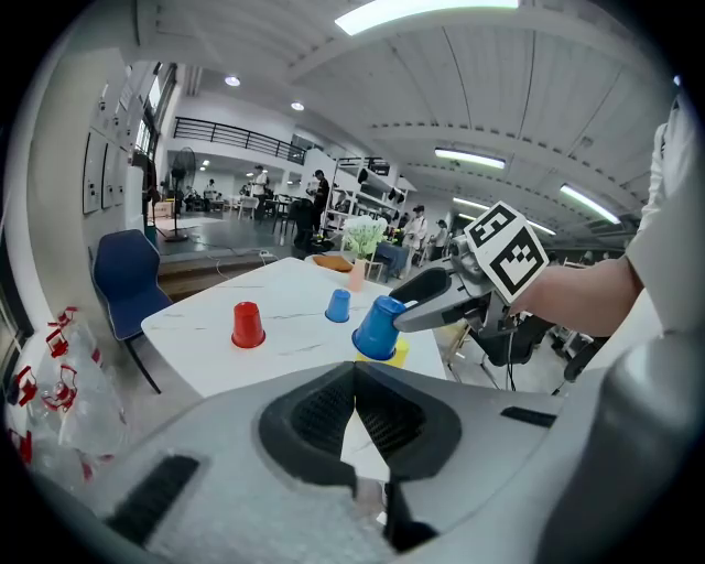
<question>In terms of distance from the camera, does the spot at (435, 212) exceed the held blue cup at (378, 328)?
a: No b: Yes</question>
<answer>b: Yes</answer>
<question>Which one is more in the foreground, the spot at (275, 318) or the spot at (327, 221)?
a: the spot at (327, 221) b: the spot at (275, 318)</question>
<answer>b: the spot at (275, 318)</answer>
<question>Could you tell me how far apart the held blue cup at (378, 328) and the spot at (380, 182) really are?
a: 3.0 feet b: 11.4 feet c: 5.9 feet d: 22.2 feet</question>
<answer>b: 11.4 feet</answer>
